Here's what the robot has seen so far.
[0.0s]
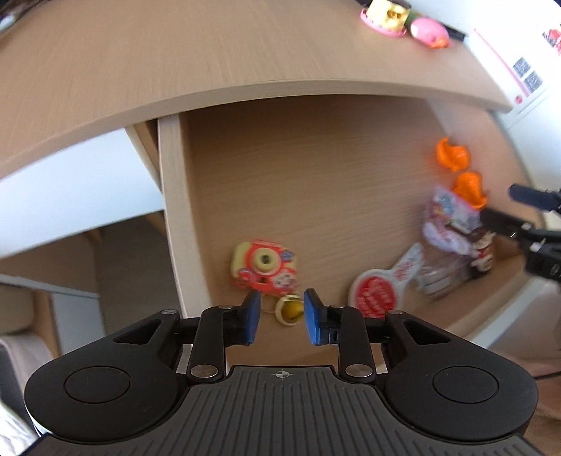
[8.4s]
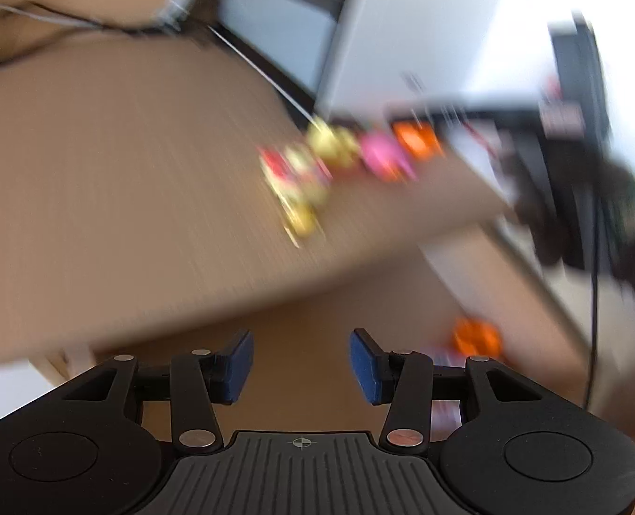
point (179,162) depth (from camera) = 28.9 centimeters
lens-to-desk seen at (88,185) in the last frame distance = 24.2 centimeters
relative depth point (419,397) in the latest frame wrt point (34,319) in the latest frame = -8.6 centimeters
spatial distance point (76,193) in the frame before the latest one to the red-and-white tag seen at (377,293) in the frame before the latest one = 35.4 centimeters
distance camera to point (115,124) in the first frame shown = 16.7 centimeters
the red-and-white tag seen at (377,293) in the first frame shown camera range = 24.9 centimeters
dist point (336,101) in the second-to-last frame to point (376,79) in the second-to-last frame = 13.3 centimeters
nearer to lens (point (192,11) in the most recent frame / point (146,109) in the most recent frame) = point (146,109) in the most recent frame
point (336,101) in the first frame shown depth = 33.2 centimeters
